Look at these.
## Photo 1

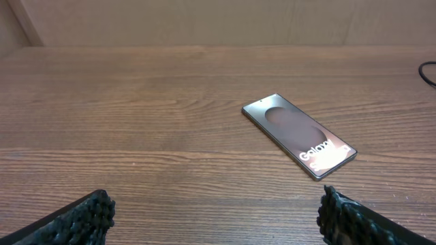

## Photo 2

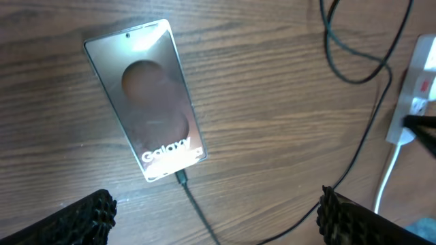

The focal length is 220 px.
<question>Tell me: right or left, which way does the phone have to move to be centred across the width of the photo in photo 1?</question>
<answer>left</answer>
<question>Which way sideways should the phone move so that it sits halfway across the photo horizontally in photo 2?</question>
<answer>right</answer>
